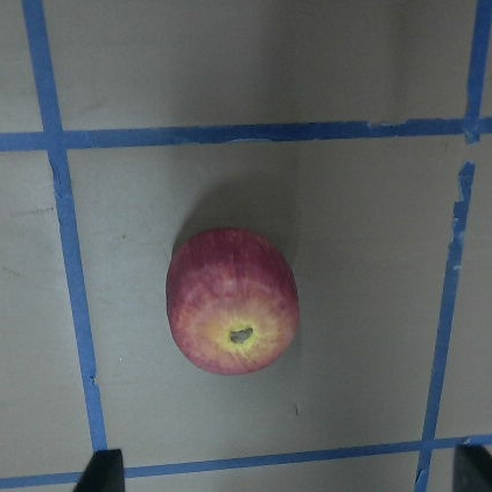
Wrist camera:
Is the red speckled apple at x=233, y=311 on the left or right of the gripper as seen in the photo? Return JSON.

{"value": "left"}

